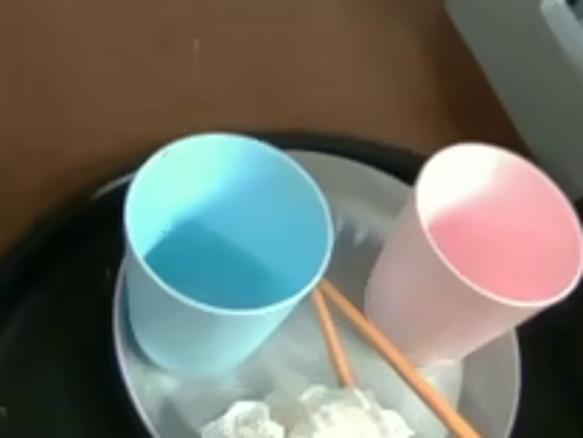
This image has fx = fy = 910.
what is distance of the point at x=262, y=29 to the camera About 530 mm
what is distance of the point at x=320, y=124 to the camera About 501 mm
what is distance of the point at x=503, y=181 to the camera About 396 mm
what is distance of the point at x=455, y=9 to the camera About 580 mm
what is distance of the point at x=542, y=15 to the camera About 517 mm
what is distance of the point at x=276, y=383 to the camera About 398 mm
